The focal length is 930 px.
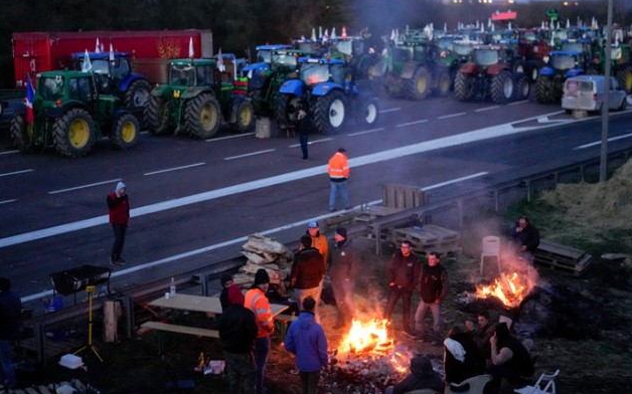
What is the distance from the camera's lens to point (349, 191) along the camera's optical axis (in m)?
20.9

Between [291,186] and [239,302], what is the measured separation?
11378 mm

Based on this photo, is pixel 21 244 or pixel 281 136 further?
pixel 281 136

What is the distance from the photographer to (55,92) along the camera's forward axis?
24889 mm

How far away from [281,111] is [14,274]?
1410 centimetres

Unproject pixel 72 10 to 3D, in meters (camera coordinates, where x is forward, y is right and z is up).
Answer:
(45.84, -12.02, 9.23)

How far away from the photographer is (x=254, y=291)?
1010 cm

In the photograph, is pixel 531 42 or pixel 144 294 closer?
pixel 144 294

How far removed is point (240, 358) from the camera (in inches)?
374

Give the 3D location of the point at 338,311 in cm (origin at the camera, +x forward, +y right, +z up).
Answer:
(1235, 30, -152)

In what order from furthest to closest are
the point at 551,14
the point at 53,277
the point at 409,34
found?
1. the point at 551,14
2. the point at 409,34
3. the point at 53,277

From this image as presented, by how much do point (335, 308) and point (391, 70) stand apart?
2605 cm

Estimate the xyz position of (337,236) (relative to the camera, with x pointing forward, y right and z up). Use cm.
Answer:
(1255, 29, -54)

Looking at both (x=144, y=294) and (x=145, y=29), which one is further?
(x=145, y=29)

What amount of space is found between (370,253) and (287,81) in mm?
13083

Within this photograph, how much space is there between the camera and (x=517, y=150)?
86.4 ft

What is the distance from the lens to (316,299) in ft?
40.0

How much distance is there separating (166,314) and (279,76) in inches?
720

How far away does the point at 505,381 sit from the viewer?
10373 millimetres

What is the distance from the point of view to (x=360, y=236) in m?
16.1

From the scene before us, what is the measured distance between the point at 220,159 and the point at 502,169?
7.40 m

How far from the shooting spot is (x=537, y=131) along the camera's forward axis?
29.6 metres

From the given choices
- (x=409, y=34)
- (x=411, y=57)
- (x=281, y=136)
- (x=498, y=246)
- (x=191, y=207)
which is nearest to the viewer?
(x=498, y=246)
